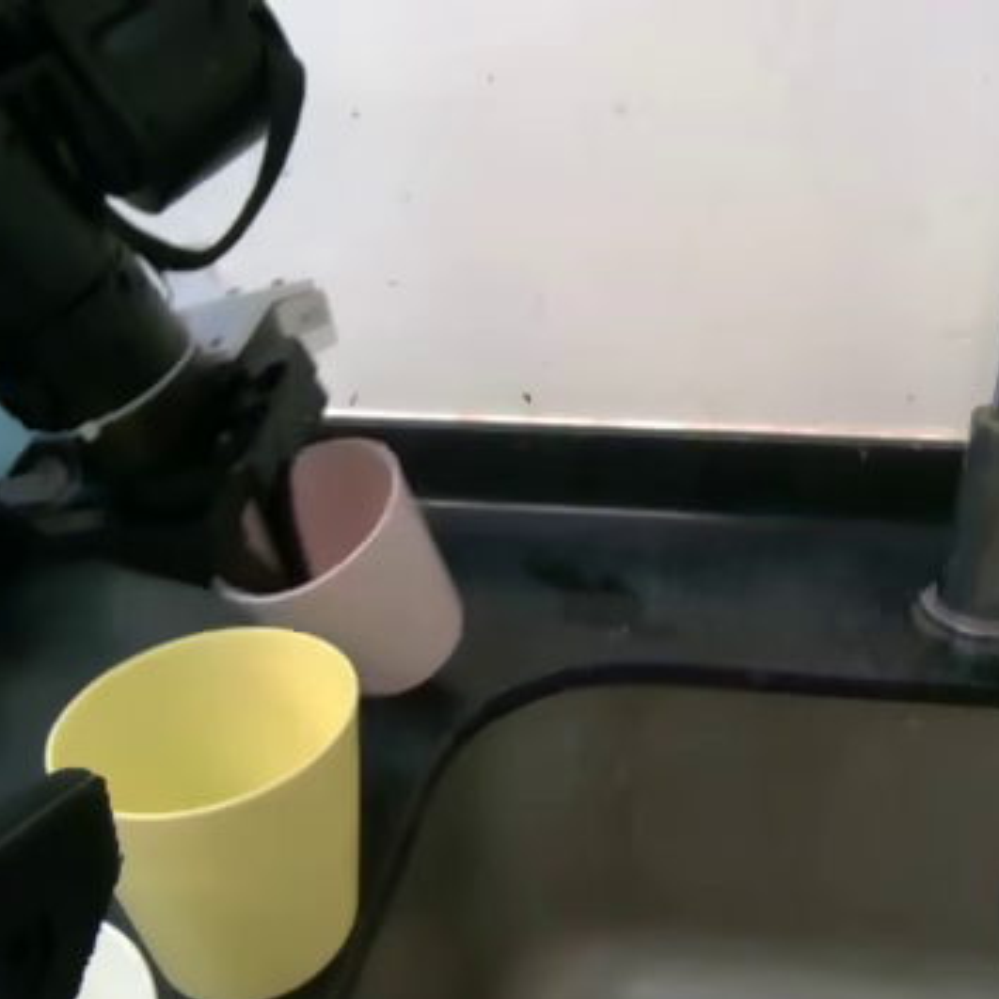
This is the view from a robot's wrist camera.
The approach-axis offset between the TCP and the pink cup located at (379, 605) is one hundred eighty-eight millimetres.
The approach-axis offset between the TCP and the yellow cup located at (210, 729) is one hundred forty millimetres.
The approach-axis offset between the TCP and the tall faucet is two hundred sixty-nine millimetres.
